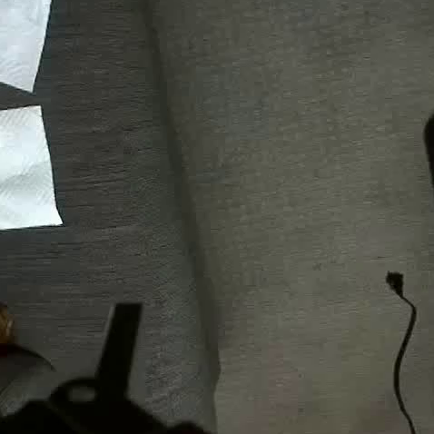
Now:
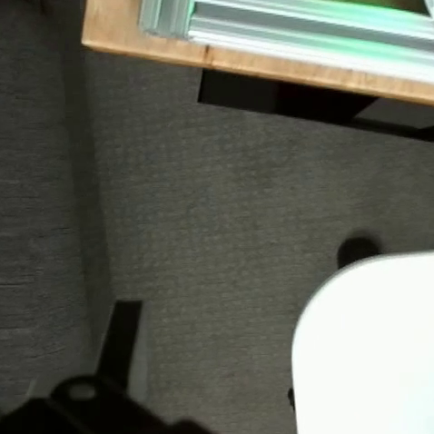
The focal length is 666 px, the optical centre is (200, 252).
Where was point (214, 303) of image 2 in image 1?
[295, 195]
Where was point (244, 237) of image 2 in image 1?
[323, 122]
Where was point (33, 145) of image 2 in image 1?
[114, 30]
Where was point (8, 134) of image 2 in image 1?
[88, 20]
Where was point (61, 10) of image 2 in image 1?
out of view
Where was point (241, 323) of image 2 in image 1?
[323, 213]
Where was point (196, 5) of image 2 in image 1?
out of view
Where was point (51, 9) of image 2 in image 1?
out of view
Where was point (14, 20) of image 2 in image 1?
out of view
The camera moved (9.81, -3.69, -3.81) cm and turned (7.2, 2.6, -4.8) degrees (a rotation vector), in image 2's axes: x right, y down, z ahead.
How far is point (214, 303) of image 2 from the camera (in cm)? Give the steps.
Match in image 1: (295, 195)
Lens distortion: small
With the camera's turn undone = (295, 195) rotated by (-7.2, -2.6, 4.8) degrees = (265, 286)
Shift in x = 265 − 214 = 51 px
Pixels from centre = 265 − 200 = 65 px
Depth = (focal length × move right − pixels from centre × move ahead) ÷ shift = (666 × 9.81 − 65 × (-3.81)) ÷ 51 = (6533.46 − (-247.65)) ÷ 51 = 6781.11 ÷ 51 = 133.0 cm
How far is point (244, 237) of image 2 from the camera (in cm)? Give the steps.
Match in image 1: (323, 122)
Lens distortion: small
With the camera's turn undone = (323, 122) rotated by (-7.2, -2.6, 4.8) degrees = (297, 217)
Shift in x = 297 − 244 = 53 px
Pixels from centre = 297 − 200 = 97 px
Depth = (focal length × move right − pixels from centre × move ahead) ÷ shift = (666 × 9.81 − 97 × (-3.81)) ÷ 53 = (6533.46 − (-369.57)) ÷ 53 = 6903.03 ÷ 53 = 130.2 cm
